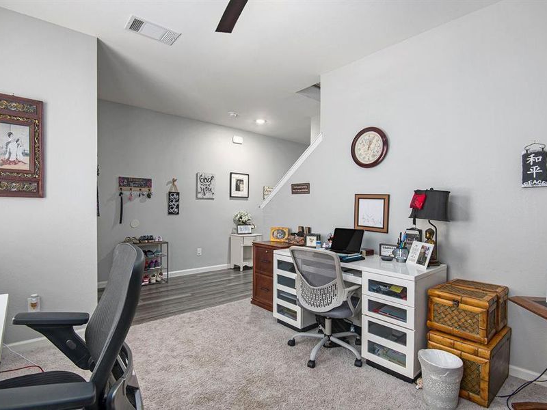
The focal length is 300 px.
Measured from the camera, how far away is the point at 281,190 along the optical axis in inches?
158

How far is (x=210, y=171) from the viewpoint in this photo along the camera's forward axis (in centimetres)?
579

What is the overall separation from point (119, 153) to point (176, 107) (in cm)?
116

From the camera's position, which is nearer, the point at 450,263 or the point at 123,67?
the point at 450,263

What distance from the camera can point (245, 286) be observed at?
4.66m

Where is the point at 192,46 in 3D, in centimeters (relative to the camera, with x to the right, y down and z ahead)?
(-81, -160, 301)

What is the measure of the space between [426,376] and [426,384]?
5cm

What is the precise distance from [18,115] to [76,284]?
1.58m

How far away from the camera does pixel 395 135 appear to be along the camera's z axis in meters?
2.89

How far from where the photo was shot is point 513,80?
2201mm

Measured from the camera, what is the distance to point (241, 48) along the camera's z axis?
9.94 ft

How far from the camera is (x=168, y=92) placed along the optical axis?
4.26 meters

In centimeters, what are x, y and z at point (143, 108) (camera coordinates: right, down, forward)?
(-217, -160, 500)

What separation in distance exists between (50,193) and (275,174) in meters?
4.67

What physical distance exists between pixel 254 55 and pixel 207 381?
121 inches

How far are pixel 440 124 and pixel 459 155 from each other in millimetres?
322

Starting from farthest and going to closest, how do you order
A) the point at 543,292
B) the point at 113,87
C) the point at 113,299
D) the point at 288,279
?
the point at 113,87 → the point at 288,279 → the point at 543,292 → the point at 113,299

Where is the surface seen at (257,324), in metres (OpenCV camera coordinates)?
(-0.17, 1.27, 3.16)

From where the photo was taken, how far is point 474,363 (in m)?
1.91

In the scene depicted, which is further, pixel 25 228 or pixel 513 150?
pixel 25 228

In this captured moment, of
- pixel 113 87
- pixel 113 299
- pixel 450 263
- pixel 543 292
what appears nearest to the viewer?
pixel 113 299

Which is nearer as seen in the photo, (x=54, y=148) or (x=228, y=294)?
(x=54, y=148)

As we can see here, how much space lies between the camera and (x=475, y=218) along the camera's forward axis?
2.37m
